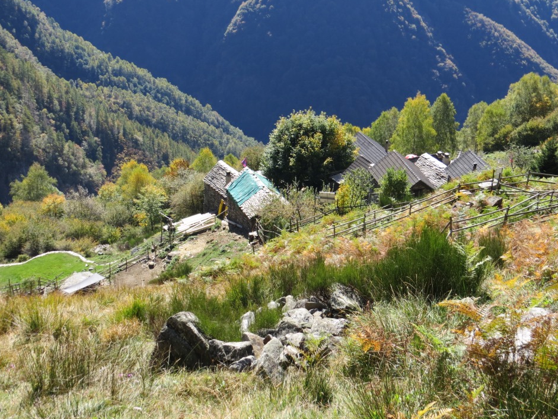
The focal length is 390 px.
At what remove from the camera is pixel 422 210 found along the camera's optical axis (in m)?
13.9

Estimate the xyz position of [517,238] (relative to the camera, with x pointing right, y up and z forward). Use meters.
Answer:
(4.46, -0.55, 7.25)

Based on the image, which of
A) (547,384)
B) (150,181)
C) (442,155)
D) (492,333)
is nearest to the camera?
(547,384)

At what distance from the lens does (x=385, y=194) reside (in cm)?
2274

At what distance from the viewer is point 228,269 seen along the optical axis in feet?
38.0

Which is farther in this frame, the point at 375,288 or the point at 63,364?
the point at 375,288

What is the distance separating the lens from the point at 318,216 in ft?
67.6

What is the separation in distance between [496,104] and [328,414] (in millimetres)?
70913

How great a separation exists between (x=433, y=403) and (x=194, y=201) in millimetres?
34341

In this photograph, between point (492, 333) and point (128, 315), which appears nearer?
point (492, 333)

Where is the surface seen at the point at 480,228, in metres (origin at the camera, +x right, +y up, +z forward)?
(4.74, -0.44, 9.13)

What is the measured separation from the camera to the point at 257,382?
3.96 metres

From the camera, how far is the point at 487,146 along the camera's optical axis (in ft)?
172

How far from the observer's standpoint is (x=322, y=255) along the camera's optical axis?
344 inches

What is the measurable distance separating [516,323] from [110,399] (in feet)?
11.2

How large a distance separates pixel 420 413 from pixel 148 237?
36.0m

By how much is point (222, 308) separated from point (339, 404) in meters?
3.30

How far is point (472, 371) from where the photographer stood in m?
3.16

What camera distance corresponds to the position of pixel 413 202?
1485cm

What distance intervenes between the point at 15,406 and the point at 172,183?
42888mm

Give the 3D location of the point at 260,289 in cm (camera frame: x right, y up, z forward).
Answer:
(-35, -151, 739)

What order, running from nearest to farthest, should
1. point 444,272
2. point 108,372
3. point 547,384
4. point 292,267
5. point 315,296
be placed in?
point 547,384 < point 108,372 < point 444,272 < point 315,296 < point 292,267

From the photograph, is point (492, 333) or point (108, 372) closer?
point (492, 333)
